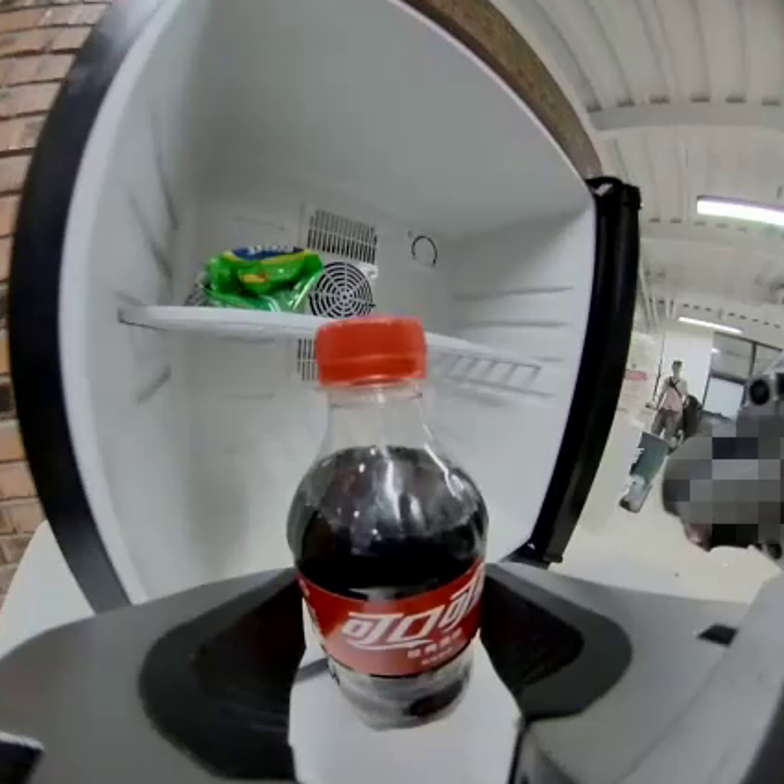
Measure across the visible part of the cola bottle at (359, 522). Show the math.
True span ≈ 6.7 cm
Edges: (288, 522), (486, 522)
Apparent span = 486 - 288 = 198 px
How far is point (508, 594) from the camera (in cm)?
8.2
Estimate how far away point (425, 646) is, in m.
0.077
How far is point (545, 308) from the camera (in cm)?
27.6
